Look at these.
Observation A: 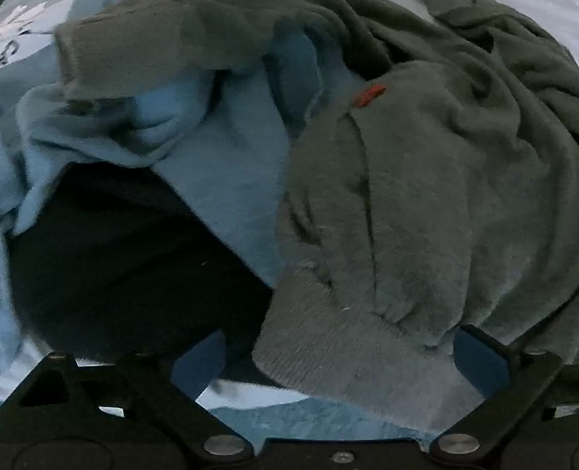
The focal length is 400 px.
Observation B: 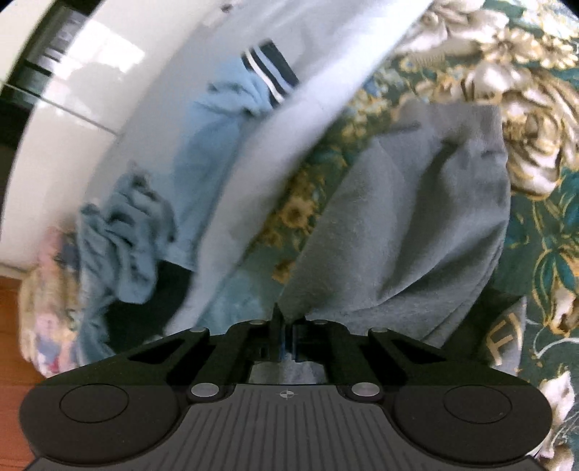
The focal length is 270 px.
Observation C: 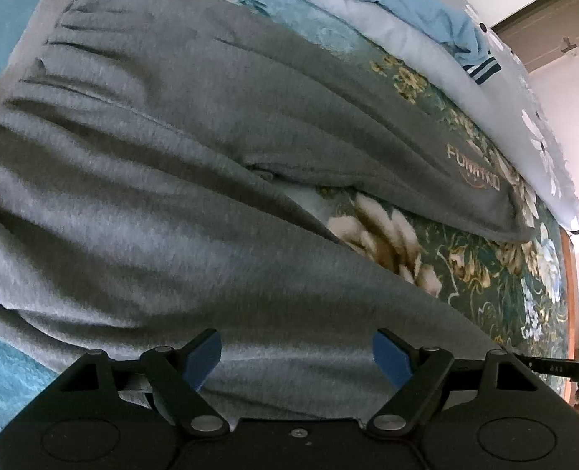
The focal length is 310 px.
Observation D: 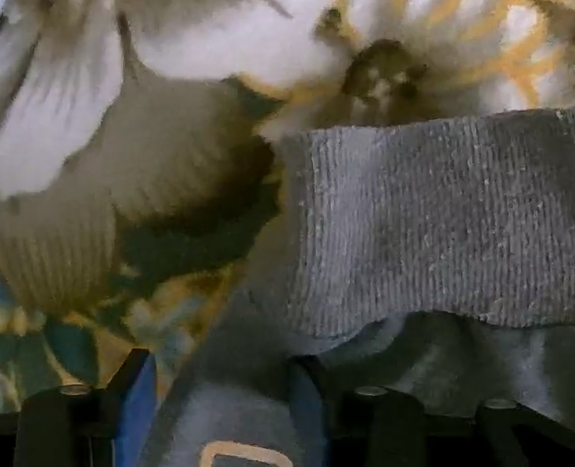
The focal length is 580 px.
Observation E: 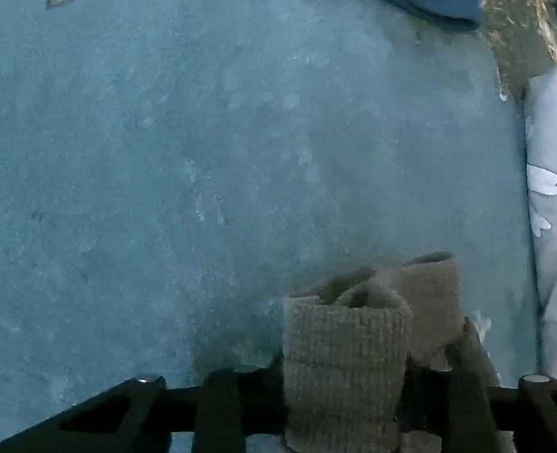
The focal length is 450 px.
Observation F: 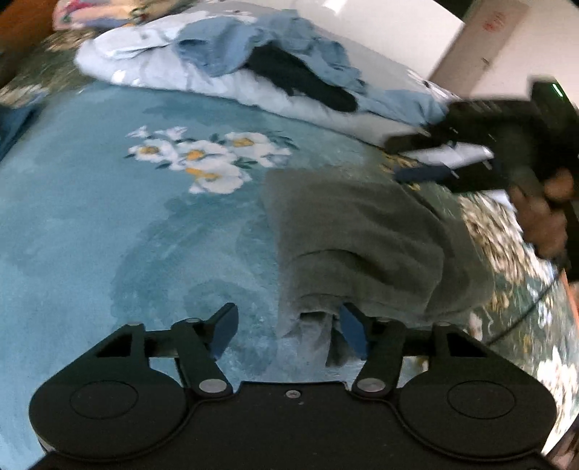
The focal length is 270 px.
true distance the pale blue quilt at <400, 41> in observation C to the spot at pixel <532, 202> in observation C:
0.494 m
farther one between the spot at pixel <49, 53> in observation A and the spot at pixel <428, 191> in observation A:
the spot at pixel <49, 53> in observation A
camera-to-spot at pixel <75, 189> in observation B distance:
1.215 m
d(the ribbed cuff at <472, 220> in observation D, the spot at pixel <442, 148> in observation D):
0.018 m
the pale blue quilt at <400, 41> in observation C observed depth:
0.393 m
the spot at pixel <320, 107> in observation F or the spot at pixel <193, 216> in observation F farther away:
the spot at pixel <320, 107> in observation F
